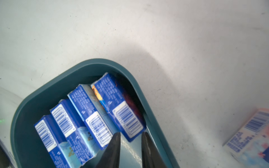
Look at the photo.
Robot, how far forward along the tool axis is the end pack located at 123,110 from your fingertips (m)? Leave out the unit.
0.019

